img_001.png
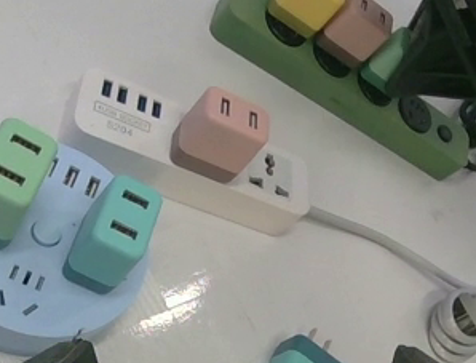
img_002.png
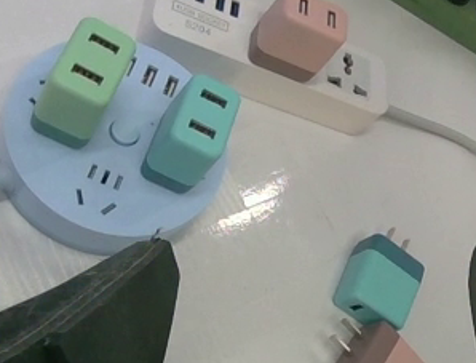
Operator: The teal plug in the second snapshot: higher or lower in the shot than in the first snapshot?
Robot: higher
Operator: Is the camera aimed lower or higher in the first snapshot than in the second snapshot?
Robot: higher
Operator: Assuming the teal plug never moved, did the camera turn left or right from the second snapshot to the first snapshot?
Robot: right
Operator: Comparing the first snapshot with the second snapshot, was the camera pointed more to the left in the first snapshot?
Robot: no
